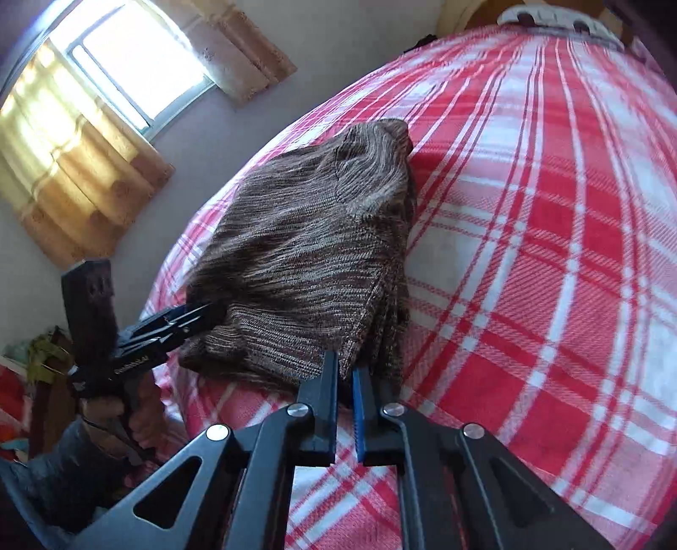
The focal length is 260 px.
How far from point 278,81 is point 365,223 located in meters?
1.40

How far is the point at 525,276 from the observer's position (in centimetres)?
11.2

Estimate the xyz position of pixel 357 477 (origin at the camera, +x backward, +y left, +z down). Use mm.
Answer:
(-100, -8, 88)

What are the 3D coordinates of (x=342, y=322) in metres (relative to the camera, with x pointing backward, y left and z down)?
(-0.123, -0.001, 0.015)

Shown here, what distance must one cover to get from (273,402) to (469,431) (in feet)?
0.40

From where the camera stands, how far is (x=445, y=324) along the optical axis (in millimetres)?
123

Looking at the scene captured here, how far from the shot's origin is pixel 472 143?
18.7cm

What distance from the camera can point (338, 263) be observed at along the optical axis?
0.444 ft

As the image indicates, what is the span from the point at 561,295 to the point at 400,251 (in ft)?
0.30

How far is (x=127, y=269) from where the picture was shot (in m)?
0.97

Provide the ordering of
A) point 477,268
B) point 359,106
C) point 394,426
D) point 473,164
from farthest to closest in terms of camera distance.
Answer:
point 359,106 > point 473,164 > point 477,268 > point 394,426

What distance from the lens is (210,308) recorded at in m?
0.18

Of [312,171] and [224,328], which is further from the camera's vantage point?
[312,171]

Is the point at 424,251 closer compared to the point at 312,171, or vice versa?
the point at 424,251

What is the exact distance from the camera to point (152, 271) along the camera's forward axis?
41.56 inches

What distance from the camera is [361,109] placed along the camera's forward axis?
0.37m

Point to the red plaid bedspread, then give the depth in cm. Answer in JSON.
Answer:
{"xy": [550, 237], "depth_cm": 11.3}

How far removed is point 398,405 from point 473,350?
5.4 centimetres
